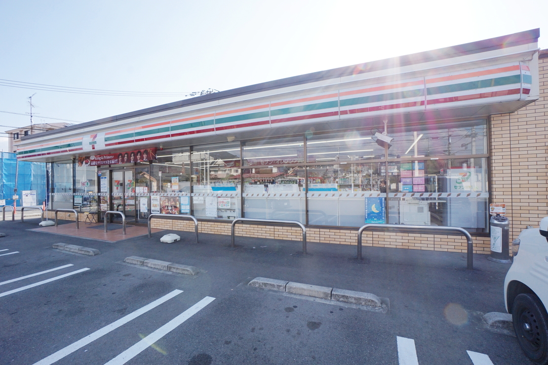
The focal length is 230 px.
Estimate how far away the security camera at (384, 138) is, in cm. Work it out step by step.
Edge pixels: (374, 134), (393, 139)
Physical span: about 39.7 cm
Span in the image = sqrt((393 - 374)^2 + (139 - 134)^2) = 20 px
Depth = focal length * physical span / span in the image = 230 * 39.7 / 20 = 456.6 cm
